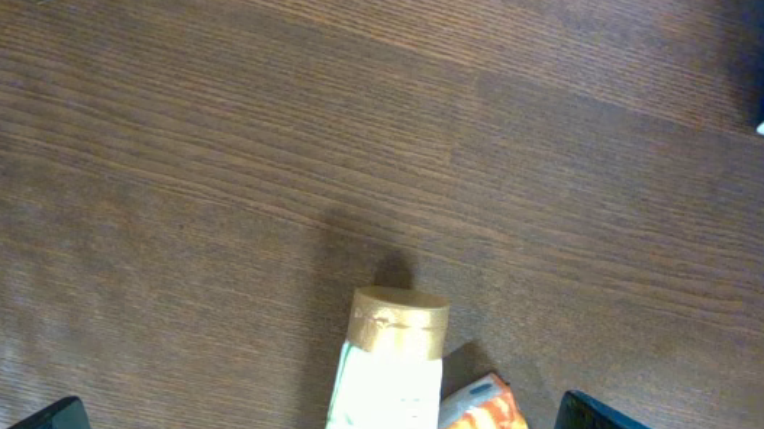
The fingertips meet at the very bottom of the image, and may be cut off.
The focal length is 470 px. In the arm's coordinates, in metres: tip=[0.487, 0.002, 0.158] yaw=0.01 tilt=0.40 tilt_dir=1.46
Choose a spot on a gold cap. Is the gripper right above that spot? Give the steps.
Gold cap: pixel (397, 326)
Spot straight below the gripper: (308, 296)
Gap right in the picture ≈ 0.040 m
Gap up in the picture ≈ -0.006 m
Picture right, in the arm's axes = (cos(yaw), sin(yaw)) = (cos(0.01), sin(0.01)) = (1.000, 0.010)
Picture up, in the arm's axes = (-sin(yaw), cos(yaw)) = (-0.010, 1.000)
Move = gap right × picture right + gap up × picture up = 0.040 × (1.000, 0.010) + (-0.006) × (-0.010, 1.000) = (0.040, -0.006) m
Target = tip + move = (0.487, 0.002) + (0.040, -0.006) = (0.527, -0.004) m
Distance to move = √(0.040² + (-0.006)²) = 0.040 m
Lined up (within 0.02 m)? 0.040 ≥ 0.02, so no
